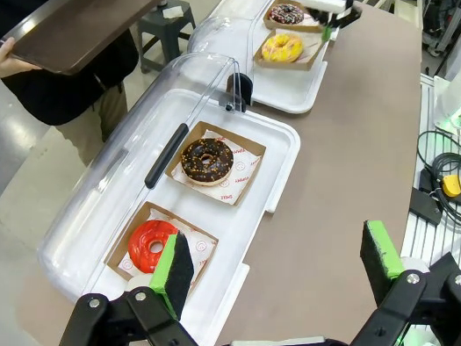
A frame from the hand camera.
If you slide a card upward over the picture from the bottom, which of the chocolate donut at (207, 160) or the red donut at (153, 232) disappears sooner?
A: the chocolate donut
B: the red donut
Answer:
B
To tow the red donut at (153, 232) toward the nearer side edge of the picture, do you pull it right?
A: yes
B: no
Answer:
B
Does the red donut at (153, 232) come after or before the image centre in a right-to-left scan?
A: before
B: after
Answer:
B
